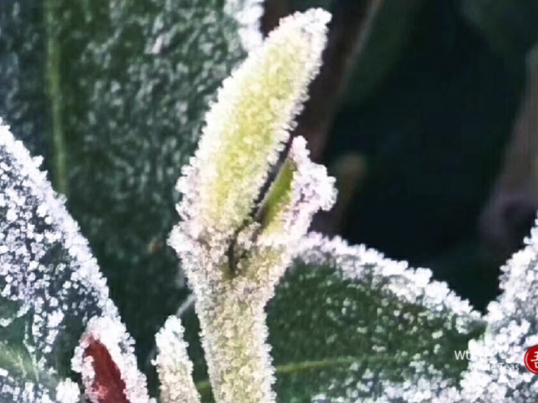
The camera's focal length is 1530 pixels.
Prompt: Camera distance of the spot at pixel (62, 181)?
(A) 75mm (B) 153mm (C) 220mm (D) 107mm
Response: (D) 107mm

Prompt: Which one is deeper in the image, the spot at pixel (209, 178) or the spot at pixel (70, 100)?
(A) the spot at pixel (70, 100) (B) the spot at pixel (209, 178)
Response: (A) the spot at pixel (70, 100)

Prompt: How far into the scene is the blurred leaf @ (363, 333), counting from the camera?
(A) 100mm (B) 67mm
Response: (A) 100mm

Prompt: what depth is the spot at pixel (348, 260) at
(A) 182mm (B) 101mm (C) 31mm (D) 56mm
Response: (B) 101mm

